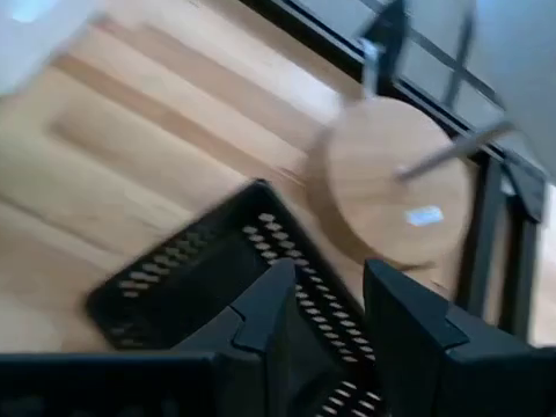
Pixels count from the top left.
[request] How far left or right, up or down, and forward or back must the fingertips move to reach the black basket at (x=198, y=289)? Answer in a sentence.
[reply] The fingertips will meet the black basket at (x=198, y=289) after a gripper-frame move of 7.3 centimeters to the left, 7.8 centimeters down and 11.4 centimeters forward.
